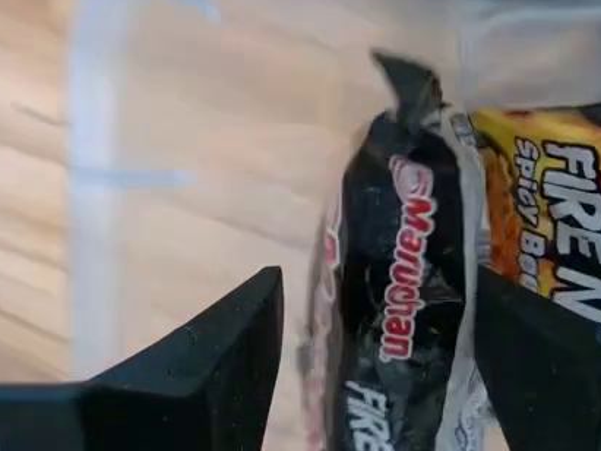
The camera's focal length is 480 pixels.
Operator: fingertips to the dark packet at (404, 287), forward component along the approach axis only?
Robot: 1.4 cm
